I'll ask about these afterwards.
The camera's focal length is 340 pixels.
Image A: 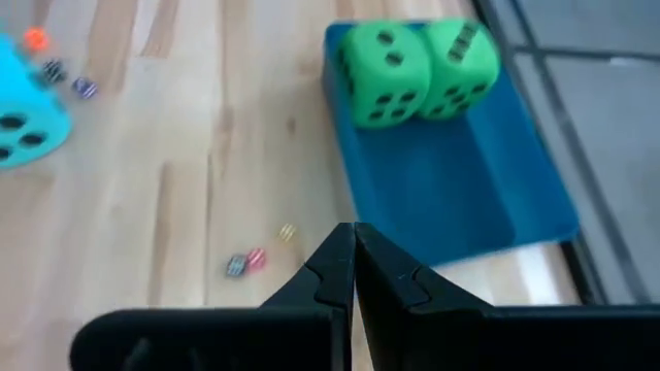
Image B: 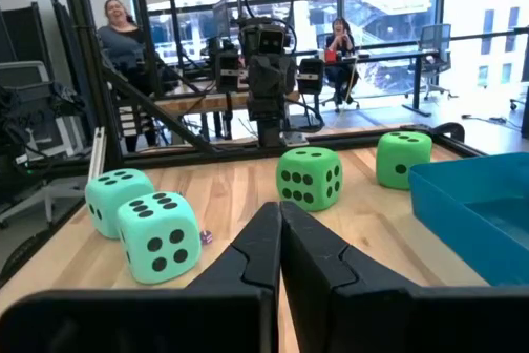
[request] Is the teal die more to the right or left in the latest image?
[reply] Left
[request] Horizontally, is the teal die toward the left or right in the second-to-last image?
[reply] Left
